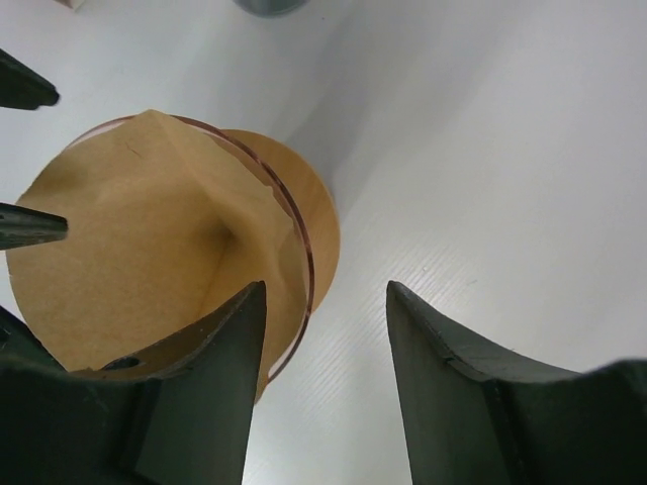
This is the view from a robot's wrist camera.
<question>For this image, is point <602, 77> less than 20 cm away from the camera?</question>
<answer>nope</answer>
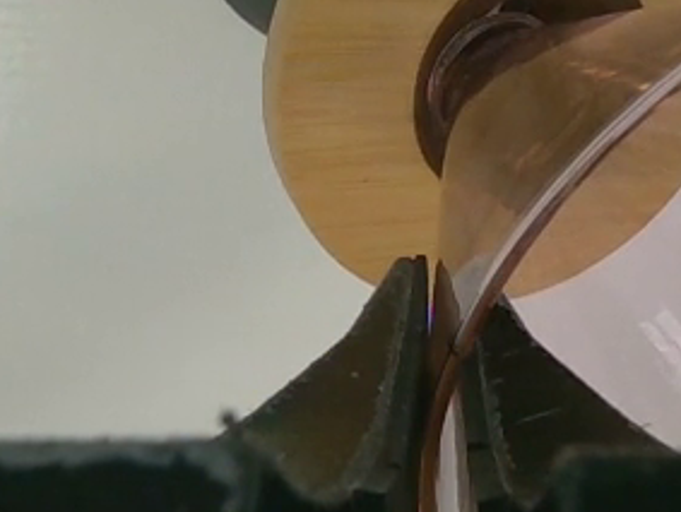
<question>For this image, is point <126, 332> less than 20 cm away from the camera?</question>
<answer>nope</answer>
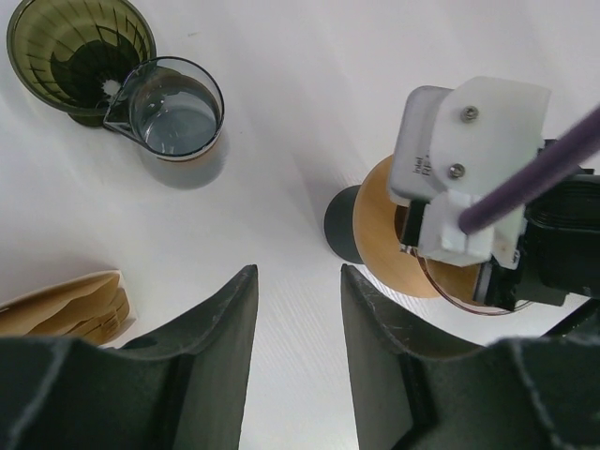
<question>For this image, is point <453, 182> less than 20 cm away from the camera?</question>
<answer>yep</answer>
